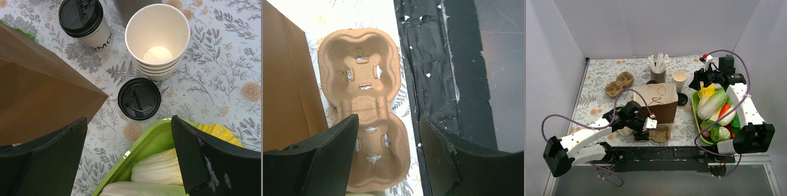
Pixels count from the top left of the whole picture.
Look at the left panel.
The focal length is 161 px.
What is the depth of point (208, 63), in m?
0.352
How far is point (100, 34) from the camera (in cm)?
33.5
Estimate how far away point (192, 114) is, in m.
0.347
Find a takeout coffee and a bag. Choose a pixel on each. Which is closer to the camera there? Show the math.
Takeout coffee: at (83, 20), depth ≈ 29.2 cm
Bag: at (41, 89), depth ≈ 19.3 cm
Depths: 19.3 < 29.2
Closer: bag
